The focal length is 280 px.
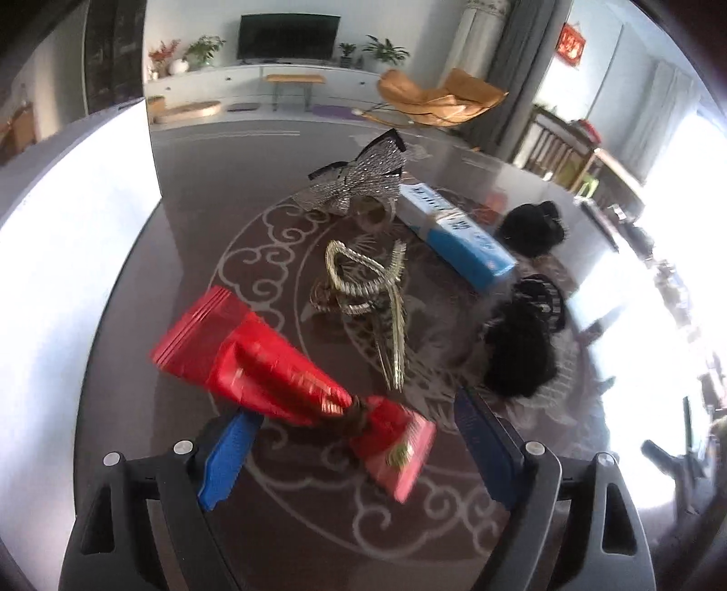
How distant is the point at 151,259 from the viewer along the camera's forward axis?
172 millimetres

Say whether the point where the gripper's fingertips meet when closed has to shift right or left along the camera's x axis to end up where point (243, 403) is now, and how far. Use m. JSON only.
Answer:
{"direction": "left", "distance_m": 0.039}

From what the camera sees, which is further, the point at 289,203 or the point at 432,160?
the point at 432,160

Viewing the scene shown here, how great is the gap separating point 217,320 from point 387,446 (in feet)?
0.285

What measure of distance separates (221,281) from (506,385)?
20.1 centimetres

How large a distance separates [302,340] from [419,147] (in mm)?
364

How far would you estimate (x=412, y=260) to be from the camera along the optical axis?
0.220 meters

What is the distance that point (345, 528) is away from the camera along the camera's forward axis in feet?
0.350

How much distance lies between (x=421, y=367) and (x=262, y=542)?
0.135 m

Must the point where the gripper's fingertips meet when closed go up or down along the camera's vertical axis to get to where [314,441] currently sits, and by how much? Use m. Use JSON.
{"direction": "down", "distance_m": 0.030}

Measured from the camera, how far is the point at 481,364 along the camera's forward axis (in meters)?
0.176

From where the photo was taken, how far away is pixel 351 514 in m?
0.112

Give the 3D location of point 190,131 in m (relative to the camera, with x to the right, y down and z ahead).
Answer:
(-0.265, -0.292, 0.318)

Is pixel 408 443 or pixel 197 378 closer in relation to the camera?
pixel 197 378

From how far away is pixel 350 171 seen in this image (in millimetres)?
185

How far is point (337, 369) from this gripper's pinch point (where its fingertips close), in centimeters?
2.8

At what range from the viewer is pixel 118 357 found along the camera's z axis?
12.7 centimetres

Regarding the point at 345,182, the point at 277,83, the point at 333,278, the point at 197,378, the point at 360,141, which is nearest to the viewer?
the point at 197,378

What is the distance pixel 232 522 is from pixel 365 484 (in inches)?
2.79

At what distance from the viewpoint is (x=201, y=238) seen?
193 mm

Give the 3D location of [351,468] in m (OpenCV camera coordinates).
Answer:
(-0.002, 0.078, 0.125)

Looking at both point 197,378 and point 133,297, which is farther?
point 133,297

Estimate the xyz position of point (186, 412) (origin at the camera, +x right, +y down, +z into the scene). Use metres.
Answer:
(-0.091, 0.053, 0.123)

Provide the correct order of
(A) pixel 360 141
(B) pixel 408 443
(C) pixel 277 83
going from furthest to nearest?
(C) pixel 277 83, (A) pixel 360 141, (B) pixel 408 443

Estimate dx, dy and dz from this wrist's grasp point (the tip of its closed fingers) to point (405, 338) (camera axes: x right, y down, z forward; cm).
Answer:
(3.2, -1.9, 4.6)

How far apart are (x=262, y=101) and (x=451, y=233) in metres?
2.717

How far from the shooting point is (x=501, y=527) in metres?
0.111
